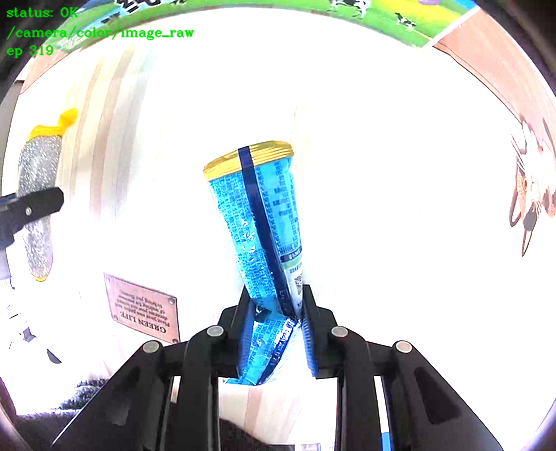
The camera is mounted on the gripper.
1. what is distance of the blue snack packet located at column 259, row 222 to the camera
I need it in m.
Somewhere near 0.085 meters.
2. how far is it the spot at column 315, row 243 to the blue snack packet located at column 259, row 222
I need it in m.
Close to 0.041 meters.
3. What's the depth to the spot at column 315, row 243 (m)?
It's 0.113 meters away.
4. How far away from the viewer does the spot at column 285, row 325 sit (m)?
It's about 0.100 meters away.
